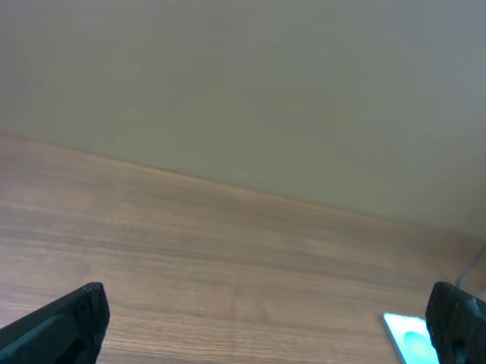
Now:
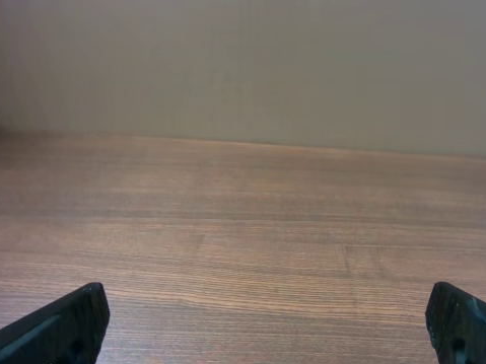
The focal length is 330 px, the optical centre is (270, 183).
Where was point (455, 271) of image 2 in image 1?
[325, 318]
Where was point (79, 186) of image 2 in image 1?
out of view
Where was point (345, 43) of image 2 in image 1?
[264, 96]
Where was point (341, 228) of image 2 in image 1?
[234, 270]
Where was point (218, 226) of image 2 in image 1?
[110, 257]
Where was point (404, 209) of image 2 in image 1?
[293, 256]
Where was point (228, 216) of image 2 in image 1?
[123, 247]
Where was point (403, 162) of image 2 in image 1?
[300, 210]
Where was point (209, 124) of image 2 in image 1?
[120, 144]
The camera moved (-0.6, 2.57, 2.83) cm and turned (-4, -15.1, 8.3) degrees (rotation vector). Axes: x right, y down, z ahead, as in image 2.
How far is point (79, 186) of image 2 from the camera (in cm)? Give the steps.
In image 1: out of view, so can't triangulate
Depth ≈ 47.0 cm
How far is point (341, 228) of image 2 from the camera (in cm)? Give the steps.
In image 1: (234, 270)
Lens distortion: small
With the camera's turn undone = (234, 270) rotated by (4, 15.1, -8.3) degrees = (332, 244)
Parallax in y = 244 − 228 = 16 px
Pixels from centre = 244 − 183 = 61 px
Depth = (focal length × move down − pixels from centre × move ahead) ÷ parallax = (330 × 2.57 − 61 × 2.83) ÷ 16 = (848.1 − 172.63) ÷ 16 = 675.47 ÷ 16 = 42.2 cm
